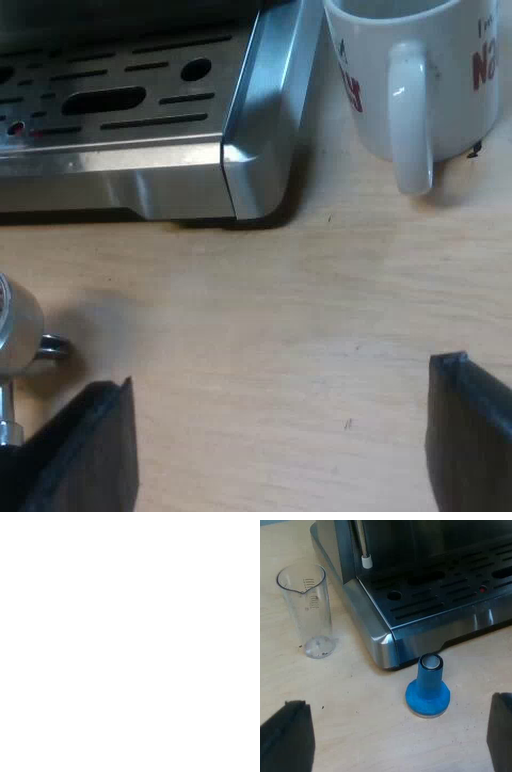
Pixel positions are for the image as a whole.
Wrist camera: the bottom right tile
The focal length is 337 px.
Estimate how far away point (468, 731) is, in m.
0.36
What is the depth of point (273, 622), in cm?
48.5
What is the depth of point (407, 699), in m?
0.38
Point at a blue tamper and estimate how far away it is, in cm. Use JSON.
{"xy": [428, 688], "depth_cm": 35.4}
